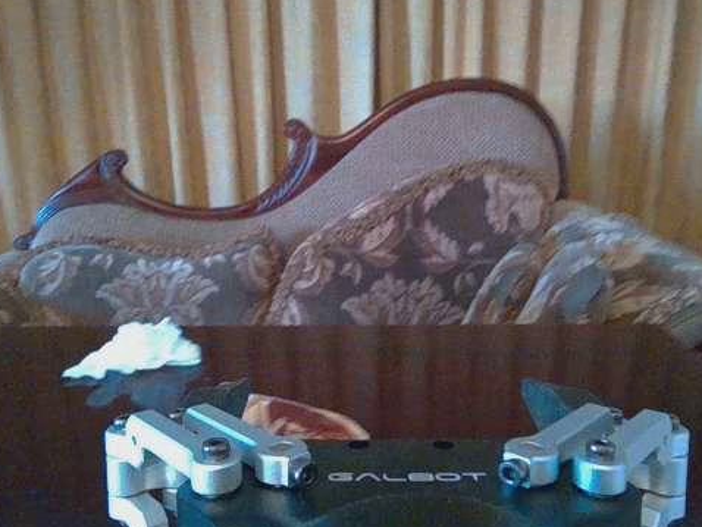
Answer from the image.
sensor-to-white scrap located at x=132, y=347 distance - 0.5 meters
camera-nearest of point x=58, y=254 and point x=621, y=342 - Point x=621, y=342
the white scrap located at x=132, y=347 ↔ point x=621, y=342 distance - 0.5 meters
point x=491, y=206 or point x=137, y=2 in front - Point x=491, y=206
distance camera to point x=300, y=288 - 1.5 meters
camera proximity point x=407, y=306 vs point x=25, y=43 - Point x=407, y=306
